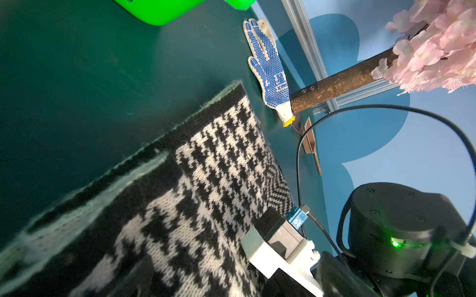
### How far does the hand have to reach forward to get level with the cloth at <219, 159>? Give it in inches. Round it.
4 in.

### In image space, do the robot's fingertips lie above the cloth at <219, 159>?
No.

